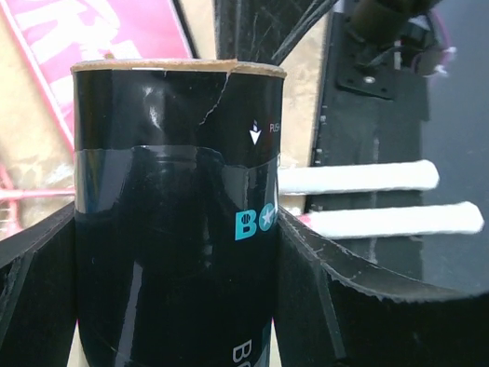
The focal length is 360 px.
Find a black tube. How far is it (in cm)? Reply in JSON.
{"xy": [178, 138], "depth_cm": 9.0}
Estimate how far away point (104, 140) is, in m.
0.10
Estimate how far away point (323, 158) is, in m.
0.38
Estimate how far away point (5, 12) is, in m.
0.41
